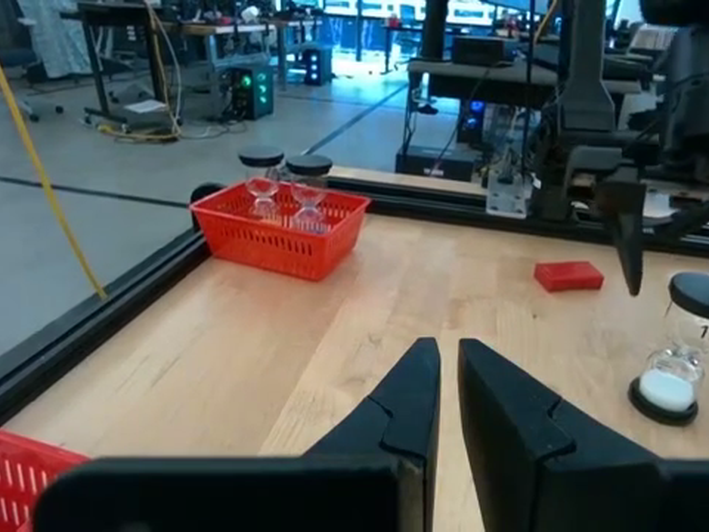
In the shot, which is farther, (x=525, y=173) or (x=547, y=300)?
(x=525, y=173)

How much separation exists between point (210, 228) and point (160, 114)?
3.813m

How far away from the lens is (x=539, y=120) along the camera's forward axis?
1.818 ft

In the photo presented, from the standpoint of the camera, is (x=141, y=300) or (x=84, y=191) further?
(x=84, y=191)

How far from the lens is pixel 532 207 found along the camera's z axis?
598mm

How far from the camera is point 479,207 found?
2.046 ft

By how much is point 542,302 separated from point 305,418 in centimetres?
25.8

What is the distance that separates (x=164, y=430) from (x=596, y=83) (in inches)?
21.37

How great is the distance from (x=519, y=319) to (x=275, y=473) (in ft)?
1.368

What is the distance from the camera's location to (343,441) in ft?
0.204

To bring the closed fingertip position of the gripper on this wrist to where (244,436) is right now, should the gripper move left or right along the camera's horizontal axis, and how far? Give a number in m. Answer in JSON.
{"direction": "left", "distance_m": 0.089}

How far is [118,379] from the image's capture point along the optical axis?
353mm

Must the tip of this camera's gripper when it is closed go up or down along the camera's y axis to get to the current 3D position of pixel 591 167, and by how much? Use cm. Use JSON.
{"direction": "up", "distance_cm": 8.7}

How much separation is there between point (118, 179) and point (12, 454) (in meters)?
3.240

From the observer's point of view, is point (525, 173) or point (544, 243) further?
point (525, 173)

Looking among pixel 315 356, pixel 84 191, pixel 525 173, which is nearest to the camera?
pixel 315 356

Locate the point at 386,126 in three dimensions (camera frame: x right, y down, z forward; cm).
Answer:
(28.7, -121.9, 418.5)

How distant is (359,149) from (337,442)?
11.660 ft

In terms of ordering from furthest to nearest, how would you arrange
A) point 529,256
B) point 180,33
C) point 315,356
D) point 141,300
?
point 180,33 → point 529,256 → point 141,300 → point 315,356

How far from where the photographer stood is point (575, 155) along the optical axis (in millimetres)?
321

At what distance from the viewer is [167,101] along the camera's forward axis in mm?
4038

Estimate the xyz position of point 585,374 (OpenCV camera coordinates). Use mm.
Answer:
(181, 85, 356)

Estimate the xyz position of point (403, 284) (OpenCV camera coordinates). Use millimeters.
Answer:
(50, 18, 473)

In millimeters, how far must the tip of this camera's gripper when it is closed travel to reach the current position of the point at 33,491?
222

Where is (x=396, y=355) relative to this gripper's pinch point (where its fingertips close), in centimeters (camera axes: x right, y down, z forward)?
(1.3, 5.1, 26.9)

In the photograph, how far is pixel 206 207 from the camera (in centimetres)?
50.2

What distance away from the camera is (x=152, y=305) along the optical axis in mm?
436
